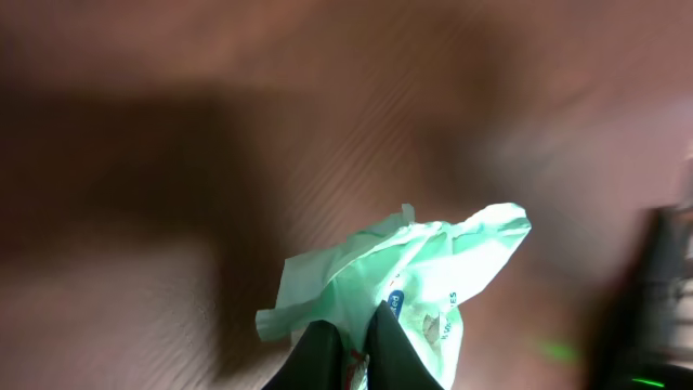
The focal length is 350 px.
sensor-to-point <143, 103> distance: 155 mm.
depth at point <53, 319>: 135 mm.
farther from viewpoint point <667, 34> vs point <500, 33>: Point <667, 34>.
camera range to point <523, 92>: 294 mm.
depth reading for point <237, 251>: 172 mm.
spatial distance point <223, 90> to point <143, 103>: 36 mm.
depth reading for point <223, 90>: 173 mm.
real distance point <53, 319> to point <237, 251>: 74 mm.
